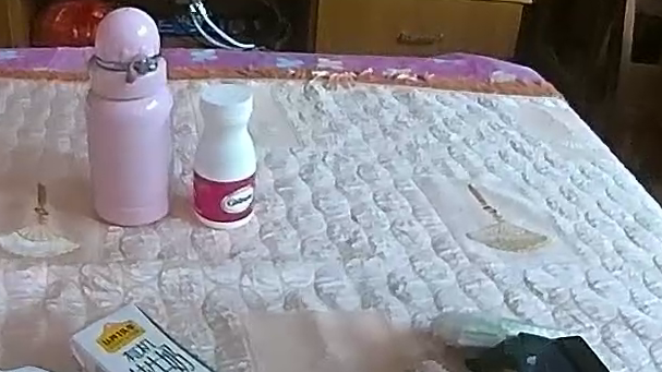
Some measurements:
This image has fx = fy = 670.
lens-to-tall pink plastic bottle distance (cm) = 48
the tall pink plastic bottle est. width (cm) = 6
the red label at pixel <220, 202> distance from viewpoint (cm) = 52
